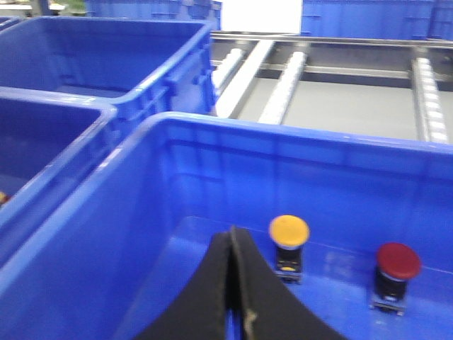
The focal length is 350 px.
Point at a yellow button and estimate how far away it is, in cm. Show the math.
Pixel: (288, 230)
Endpoints: (270, 229), (308, 233)
Size in pixels = √((308 − 270)² + (233 − 229)²) = 38 px
True size ≈ 3.9 cm
Distance = focal length × true size ÷ size in pixels = 350 × 3.9 ÷ 38 = 35.9 cm
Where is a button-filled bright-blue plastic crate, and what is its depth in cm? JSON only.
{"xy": [371, 19], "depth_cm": 118.6}
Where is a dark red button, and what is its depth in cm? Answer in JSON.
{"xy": [398, 261], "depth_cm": 32.2}
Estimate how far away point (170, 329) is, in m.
0.065
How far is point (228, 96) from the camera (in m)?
0.731
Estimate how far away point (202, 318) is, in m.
0.068
